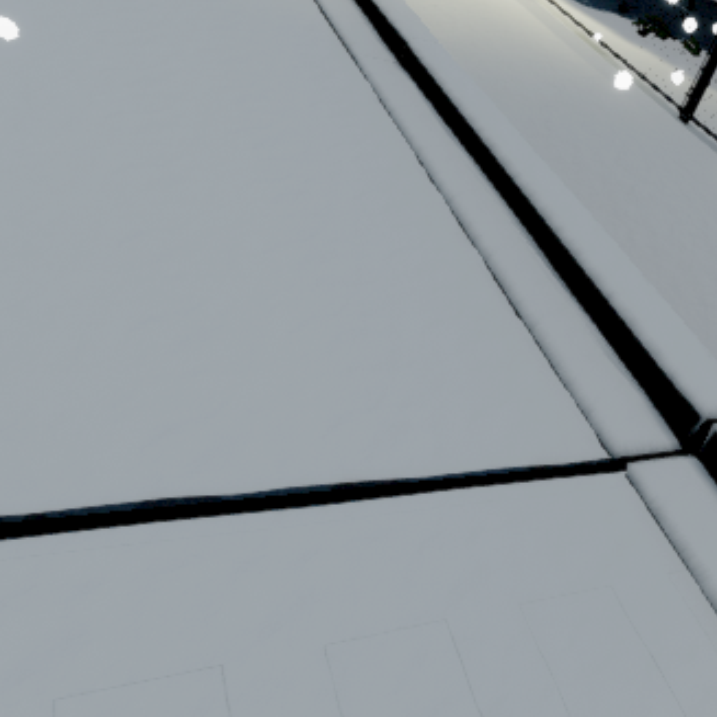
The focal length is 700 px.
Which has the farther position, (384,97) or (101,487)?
(384,97)

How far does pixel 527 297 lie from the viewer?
3.84 m

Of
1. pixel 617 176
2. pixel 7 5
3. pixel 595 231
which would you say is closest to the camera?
pixel 595 231

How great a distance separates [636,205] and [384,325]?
3.21 metres

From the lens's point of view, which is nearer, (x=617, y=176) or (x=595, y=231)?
(x=595, y=231)

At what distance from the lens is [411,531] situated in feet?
8.28

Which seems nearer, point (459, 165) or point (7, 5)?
point (459, 165)

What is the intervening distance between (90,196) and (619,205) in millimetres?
3906

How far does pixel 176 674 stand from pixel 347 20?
20.7 ft

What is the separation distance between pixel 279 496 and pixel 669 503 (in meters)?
1.63

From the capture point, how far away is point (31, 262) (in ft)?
10.8

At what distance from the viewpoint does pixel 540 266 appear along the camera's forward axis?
4145 millimetres

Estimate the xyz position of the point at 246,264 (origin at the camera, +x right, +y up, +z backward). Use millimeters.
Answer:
(-508, 444, -3629)

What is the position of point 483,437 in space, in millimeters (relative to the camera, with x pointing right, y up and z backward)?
(554, -346, -2989)

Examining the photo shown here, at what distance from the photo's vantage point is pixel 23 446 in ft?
8.31

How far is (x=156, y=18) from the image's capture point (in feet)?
19.3

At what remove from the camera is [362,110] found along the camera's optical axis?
5.52 metres

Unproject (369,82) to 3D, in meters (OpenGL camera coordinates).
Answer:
(0.14, 2.20, -5.95)

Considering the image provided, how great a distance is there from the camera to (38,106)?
434 cm

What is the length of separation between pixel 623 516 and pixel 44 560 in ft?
6.88

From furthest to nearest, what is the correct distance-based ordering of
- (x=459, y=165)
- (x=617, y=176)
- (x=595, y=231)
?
(x=617, y=176) → (x=459, y=165) → (x=595, y=231)

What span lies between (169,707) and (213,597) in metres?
0.34

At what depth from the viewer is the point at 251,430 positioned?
275cm
